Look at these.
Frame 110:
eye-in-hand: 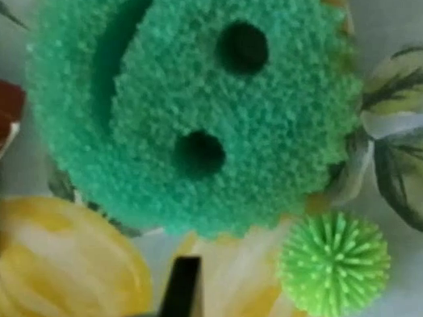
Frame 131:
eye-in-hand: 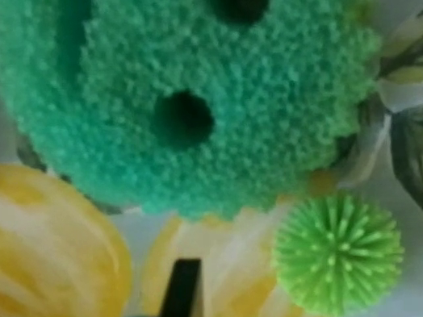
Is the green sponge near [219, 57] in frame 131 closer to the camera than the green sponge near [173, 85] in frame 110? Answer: Yes
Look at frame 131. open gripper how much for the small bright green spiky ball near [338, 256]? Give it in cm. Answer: 3.8
